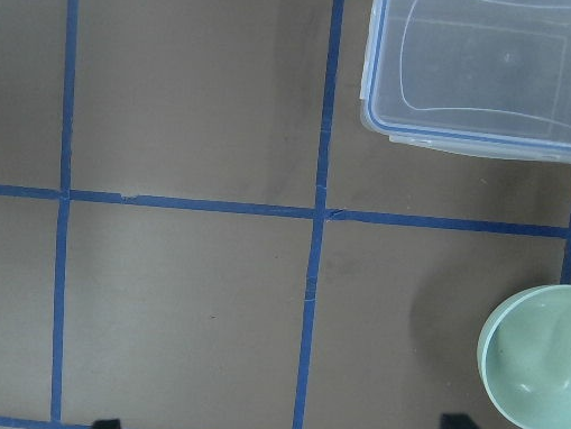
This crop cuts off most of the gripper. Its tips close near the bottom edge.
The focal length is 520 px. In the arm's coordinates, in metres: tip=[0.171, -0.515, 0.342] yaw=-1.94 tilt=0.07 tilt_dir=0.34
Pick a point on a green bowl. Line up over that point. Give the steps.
Green bowl: at (536, 341)
Where the gripper would land: (268, 278)
Error right in the image ≈ 0.253 m
Error up in the image ≈ -0.064 m
Image right, in the arm's axes = (cos(yaw), sin(yaw)) = (cos(-1.94), sin(-1.94)) = (-0.361, -0.933)
Image up, in the arm's axes = (-sin(yaw), cos(yaw)) = (0.933, -0.361)
Move = error right × image right + error up × image up = 0.253 × (-0.361, -0.933) + (-0.064) × (0.933, -0.361) = (-0.151, -0.213) m
Target = tip + move = (0.171, -0.515) + (-0.151, -0.213) = (0.020, -0.728) m
Distance to move = √((-0.151)² + (-0.213)²) = 0.261 m
Lined up before the move (within 0.02 m)? 0.261 ≥ 0.02, so no
